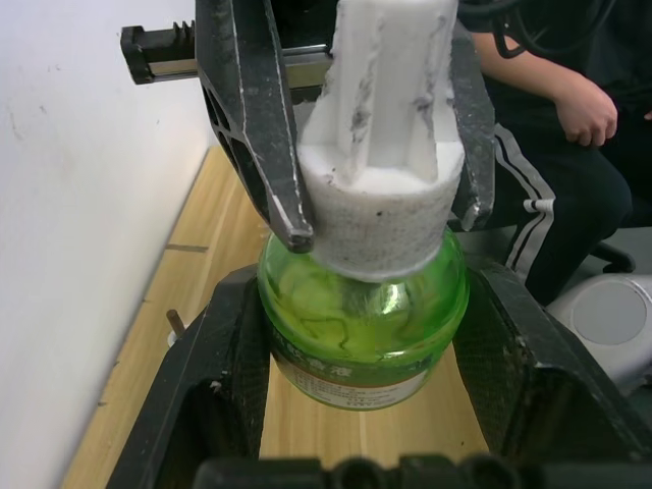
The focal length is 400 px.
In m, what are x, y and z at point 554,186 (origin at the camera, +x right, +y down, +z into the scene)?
(0.448, -0.110, 0.774)

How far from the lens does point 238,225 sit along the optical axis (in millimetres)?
454

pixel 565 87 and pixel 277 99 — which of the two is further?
pixel 565 87

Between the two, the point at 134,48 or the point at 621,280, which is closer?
the point at 134,48

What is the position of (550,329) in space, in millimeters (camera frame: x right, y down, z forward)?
(38, 14, 66)

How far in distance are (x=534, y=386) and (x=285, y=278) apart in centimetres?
4.3

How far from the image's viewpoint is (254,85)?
6.5cm

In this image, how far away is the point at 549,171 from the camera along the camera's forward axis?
0.79m

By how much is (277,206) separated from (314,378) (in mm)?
35

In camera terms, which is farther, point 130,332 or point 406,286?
point 130,332

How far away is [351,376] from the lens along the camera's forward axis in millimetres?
71

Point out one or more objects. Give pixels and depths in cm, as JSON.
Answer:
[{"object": "person", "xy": [572, 113], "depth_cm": 73.8}]

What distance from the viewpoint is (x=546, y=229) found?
0.78 metres

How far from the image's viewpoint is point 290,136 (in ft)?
0.21

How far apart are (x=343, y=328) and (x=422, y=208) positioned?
2.5 cm

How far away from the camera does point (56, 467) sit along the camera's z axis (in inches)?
11.57

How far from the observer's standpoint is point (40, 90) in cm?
28.9
